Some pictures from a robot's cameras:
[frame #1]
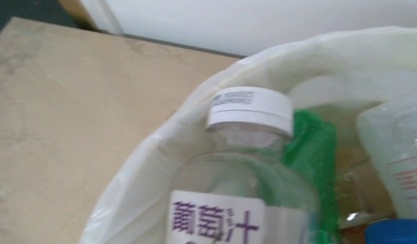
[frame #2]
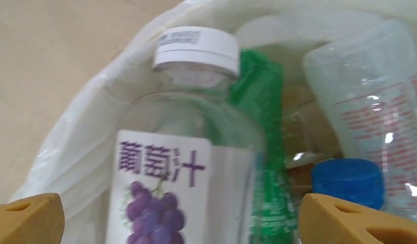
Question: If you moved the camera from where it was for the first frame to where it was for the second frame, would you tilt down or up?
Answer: Down.

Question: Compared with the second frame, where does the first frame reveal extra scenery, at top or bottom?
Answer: Top.

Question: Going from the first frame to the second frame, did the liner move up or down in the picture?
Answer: Up.

